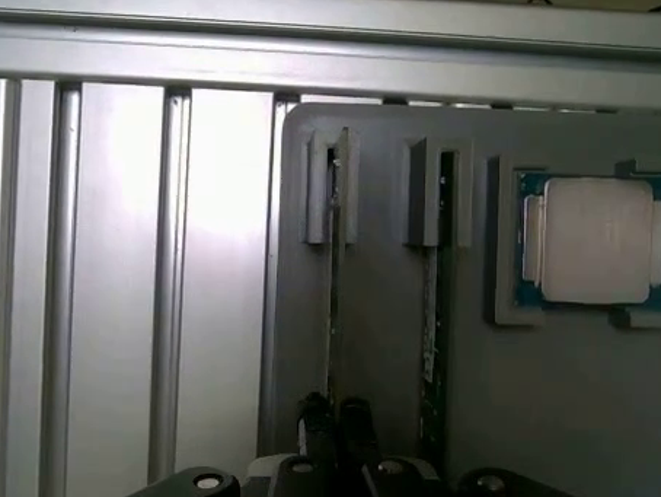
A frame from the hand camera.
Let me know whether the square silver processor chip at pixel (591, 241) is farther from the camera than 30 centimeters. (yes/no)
No
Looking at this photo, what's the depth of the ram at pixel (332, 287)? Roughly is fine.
Somewhere near 19 centimeters.
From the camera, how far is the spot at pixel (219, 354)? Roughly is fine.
Close to 20 centimeters.
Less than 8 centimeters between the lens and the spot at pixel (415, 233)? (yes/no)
No
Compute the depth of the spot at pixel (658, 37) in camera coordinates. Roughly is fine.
22 centimeters, roughly.
